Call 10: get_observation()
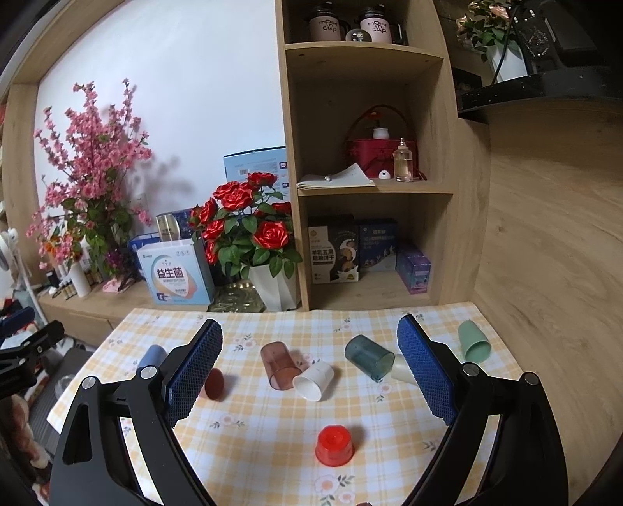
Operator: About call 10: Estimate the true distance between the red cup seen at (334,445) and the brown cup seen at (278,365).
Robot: About 20.0 cm.
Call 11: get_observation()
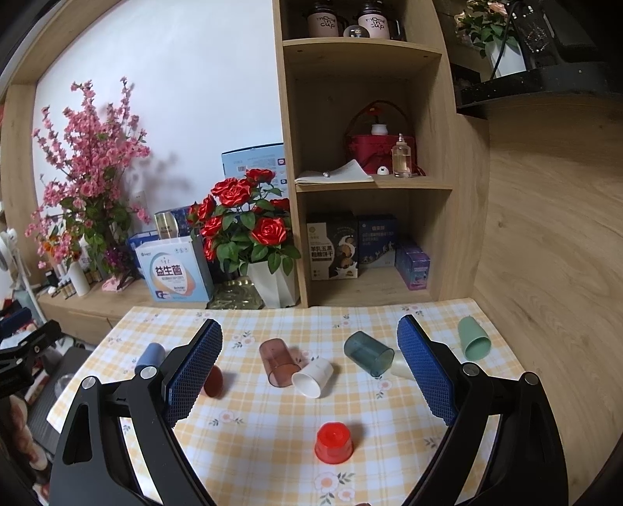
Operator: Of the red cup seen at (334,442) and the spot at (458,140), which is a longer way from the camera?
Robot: The spot at (458,140).
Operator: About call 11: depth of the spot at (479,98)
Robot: About 37.5 cm.
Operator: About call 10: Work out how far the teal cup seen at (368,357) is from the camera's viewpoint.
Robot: About 44.5 cm.
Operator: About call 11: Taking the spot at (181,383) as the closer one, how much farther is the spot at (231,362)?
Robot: About 44.4 cm.
